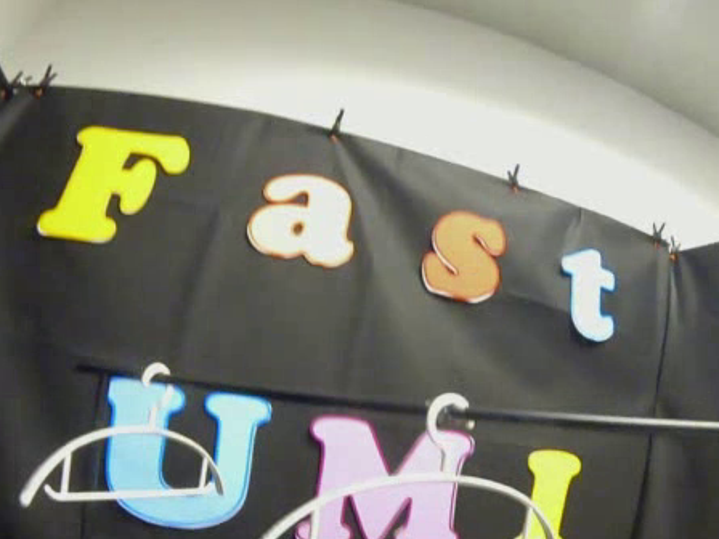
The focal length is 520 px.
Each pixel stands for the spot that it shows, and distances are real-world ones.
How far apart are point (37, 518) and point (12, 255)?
62.7 centimetres

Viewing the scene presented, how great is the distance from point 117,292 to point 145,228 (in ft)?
0.556

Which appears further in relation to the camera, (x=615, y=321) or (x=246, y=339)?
(x=615, y=321)

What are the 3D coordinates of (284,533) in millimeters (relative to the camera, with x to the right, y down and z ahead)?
(-155, 565, 855)

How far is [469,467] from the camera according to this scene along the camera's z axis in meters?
0.994

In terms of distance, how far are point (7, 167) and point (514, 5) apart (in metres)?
2.077

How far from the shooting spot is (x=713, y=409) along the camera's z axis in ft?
2.991

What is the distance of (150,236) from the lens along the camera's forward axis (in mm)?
1039

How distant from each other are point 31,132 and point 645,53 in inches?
93.93

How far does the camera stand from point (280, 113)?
1.268 meters

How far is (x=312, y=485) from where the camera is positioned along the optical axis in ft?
2.961

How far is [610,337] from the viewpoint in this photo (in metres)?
1.145

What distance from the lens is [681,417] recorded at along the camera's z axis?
96.7 cm

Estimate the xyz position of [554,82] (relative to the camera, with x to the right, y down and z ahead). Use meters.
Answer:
(0.841, -1.002, 2.078)

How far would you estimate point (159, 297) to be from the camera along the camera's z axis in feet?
3.250

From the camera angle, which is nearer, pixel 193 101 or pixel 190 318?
pixel 190 318

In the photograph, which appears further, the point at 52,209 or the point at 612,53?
the point at 612,53
